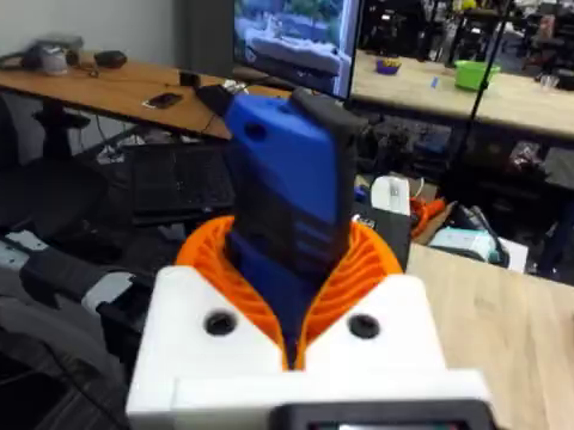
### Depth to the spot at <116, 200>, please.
About 2.41 metres.

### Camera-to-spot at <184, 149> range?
About 1.19 metres.

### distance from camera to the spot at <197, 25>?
About 3.08 metres.

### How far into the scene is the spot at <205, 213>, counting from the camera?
About 0.96 metres.

